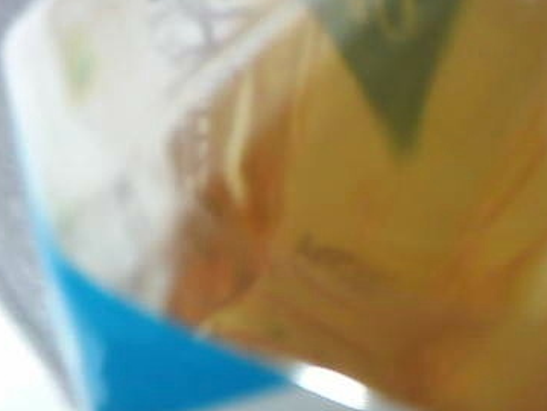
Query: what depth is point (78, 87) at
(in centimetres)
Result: 29.5 cm
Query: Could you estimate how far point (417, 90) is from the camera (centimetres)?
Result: 23.0 cm
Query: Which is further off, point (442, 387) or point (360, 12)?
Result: point (360, 12)
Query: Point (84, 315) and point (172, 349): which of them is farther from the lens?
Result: point (84, 315)
